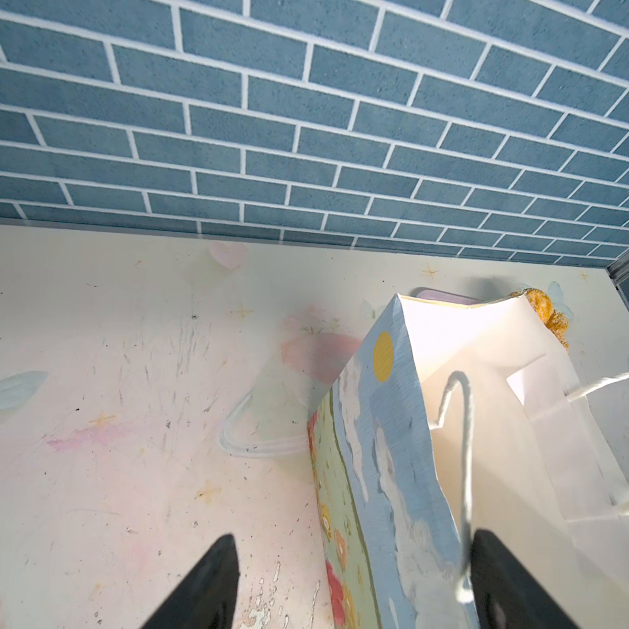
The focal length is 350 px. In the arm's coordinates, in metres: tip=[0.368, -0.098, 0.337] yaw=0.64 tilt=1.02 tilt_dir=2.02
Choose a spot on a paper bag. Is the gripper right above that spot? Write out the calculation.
Paper bag: at (372, 448)
Where the gripper would land: (256, 560)
Gap right in the picture ≈ 0.046 m
Gap up in the picture ≈ 0.054 m
Picture right, in the arm's axes = (cos(yaw), sin(yaw)) = (cos(0.64), sin(0.64)) = (0.802, 0.597)
Picture up, in the arm's axes = (-sin(yaw), cos(yaw)) = (-0.597, 0.802)
Move = gap right × picture right + gap up × picture up = 0.046 × (0.802, 0.597) + 0.054 × (-0.597, 0.802) = (0.005, 0.071) m
New position = tip + move = (0.368, -0.098) + (0.005, 0.071) = (0.373, -0.027) m
Distance to move = √(0.005² + 0.071²) = 0.071 m
Lined up (within 0.02 m)? 0.071 ≥ 0.02, so no
